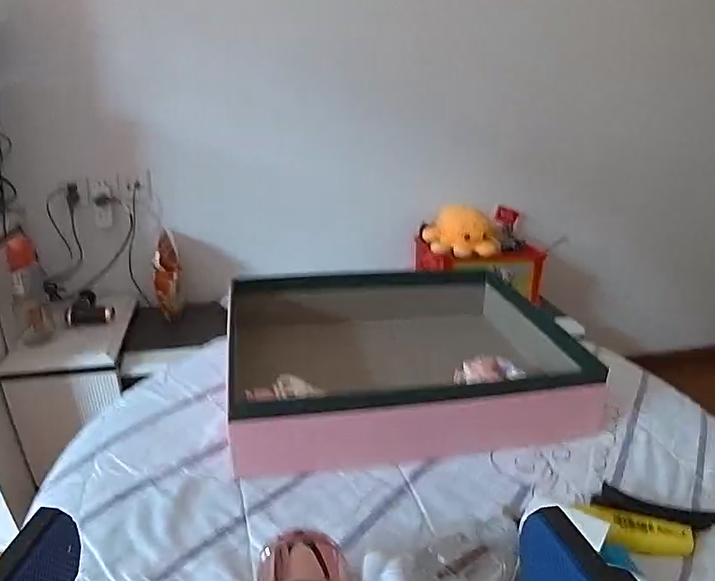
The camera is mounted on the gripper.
**Who's closer to the camera, pixel (386, 546) or pixel (337, 3)?**
pixel (386, 546)

**If I'm looking through this camera, how far away is pixel (318, 12)? A rough figure will do.**
about 129 cm

**So is pixel (358, 325) further from the camera than 20 cm, would you say? Return a boolean.**
true

**Please report the distance between the lens and pixel (460, 140). A rough figure will do.**
about 150 cm

